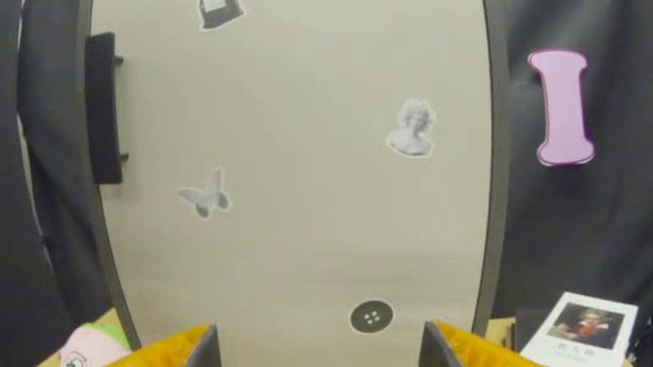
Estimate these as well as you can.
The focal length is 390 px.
the spot at pixel (x=585, y=132) depth estimate = 86.7 centimetres
the spot at pixel (x=526, y=214) depth value = 98.6 centimetres
the spot at pixel (x=600, y=140) depth from viewpoint = 85.7 centimetres
depth of the spot at pixel (x=301, y=284) = 31.0 centimetres
